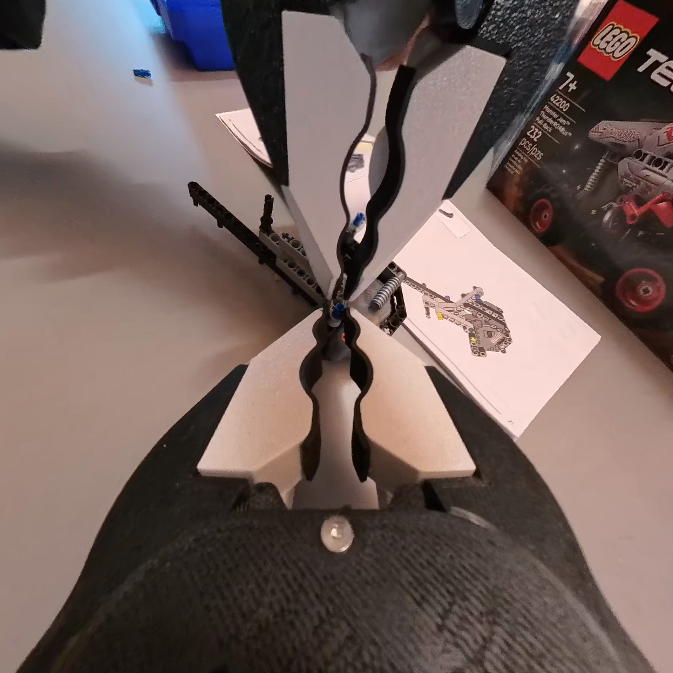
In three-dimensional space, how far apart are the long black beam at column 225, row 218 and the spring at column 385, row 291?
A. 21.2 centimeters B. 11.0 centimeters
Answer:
B.
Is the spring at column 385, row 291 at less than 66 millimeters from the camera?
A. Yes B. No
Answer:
B.
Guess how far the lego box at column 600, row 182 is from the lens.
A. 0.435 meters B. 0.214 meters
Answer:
B.
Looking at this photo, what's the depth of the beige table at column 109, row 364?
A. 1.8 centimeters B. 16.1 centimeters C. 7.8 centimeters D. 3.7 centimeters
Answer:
B.
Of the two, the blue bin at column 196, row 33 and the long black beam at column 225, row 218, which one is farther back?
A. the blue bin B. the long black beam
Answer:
A.
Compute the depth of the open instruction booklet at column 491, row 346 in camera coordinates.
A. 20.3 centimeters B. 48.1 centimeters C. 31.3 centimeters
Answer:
A.
